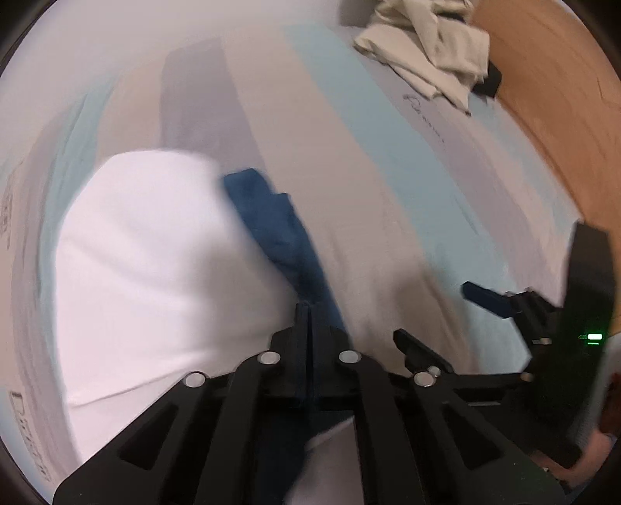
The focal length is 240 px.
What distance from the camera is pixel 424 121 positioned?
375mm

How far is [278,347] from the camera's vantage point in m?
0.08

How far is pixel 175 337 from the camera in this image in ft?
0.53

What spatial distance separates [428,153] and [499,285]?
0.24m

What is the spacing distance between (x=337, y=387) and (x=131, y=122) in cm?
48.6

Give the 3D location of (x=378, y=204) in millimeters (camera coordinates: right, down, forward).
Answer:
(82, -62, 277)

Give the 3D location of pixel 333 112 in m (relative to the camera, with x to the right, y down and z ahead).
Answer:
(0.037, -0.235, 0.339)

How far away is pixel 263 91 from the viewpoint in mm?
338

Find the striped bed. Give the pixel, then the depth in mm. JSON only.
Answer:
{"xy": [388, 186], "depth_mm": 291}

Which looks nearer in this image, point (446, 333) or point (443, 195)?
point (446, 333)

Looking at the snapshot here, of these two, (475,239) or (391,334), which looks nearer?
(391,334)

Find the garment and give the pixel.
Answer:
[280,232]

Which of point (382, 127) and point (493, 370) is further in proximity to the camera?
point (382, 127)

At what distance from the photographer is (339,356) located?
0.08 metres

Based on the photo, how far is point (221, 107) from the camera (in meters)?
0.32

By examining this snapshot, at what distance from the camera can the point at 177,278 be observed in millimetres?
172

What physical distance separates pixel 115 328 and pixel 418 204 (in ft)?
1.20

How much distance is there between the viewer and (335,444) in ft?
0.53

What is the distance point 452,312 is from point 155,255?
1.003 ft
